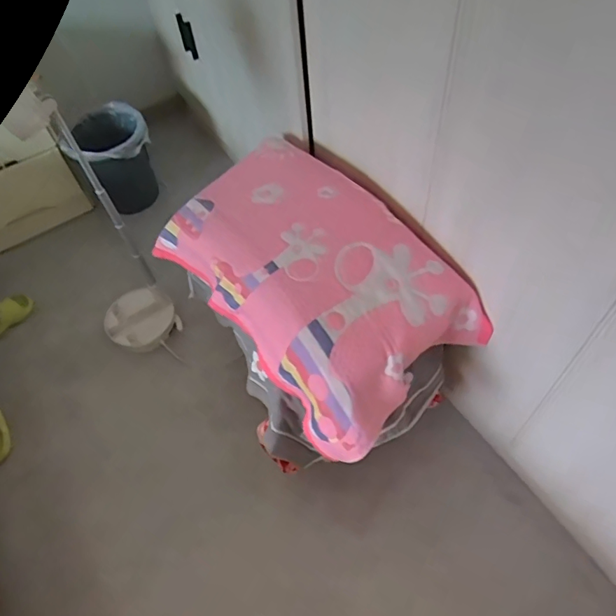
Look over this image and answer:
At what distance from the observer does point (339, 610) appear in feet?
3.864

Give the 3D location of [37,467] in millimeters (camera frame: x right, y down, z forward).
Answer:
(-707, 416, 1335)

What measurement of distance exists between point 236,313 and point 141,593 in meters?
0.710

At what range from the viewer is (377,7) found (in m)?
0.779

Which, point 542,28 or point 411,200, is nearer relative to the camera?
point 542,28

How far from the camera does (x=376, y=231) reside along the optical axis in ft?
3.170

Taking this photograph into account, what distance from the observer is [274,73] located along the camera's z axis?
3.685 feet

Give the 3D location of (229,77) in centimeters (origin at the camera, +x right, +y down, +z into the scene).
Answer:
(-22.7, -67.0, 148.3)

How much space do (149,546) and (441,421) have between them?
77.7cm

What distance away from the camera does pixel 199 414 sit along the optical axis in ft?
4.649

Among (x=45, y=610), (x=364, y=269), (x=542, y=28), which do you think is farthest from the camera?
(x=45, y=610)

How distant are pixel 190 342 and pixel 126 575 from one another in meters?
0.628

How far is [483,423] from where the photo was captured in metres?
1.219

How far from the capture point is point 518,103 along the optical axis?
0.682 m

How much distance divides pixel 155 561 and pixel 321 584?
0.397 m

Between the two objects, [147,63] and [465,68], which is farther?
[147,63]

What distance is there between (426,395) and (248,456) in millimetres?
523

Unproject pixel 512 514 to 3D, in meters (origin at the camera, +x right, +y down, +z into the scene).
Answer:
(0.483, 0.489, 1.207)

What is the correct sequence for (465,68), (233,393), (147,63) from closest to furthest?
(465,68) → (233,393) → (147,63)

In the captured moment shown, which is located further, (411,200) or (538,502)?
(538,502)

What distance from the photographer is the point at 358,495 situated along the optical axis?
1.293 meters

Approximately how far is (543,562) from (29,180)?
1780mm

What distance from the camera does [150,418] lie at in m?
1.375
